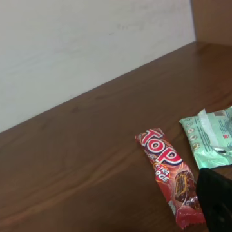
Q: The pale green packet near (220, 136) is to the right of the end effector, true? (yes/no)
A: yes
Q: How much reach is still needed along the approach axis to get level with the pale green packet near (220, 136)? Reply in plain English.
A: About 157 mm along the axis.
